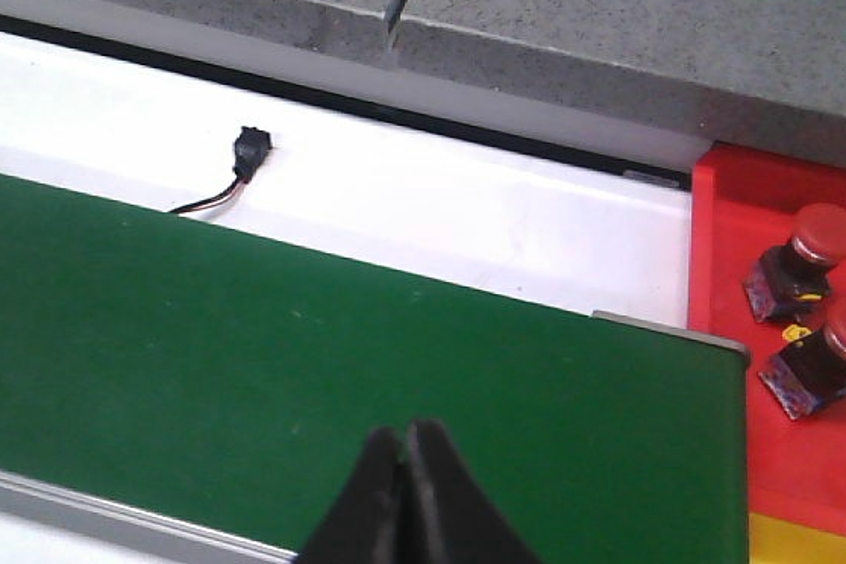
**Question:** Is the red plastic tray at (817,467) leftward or rightward of the gripper?
A. right B. left
**Answer:** A

**Question:** distance gripper fingertips→the red button at (827,229)?
A. 66.5cm B. 226.6cm C. 36.0cm D. 122.8cm
**Answer:** C

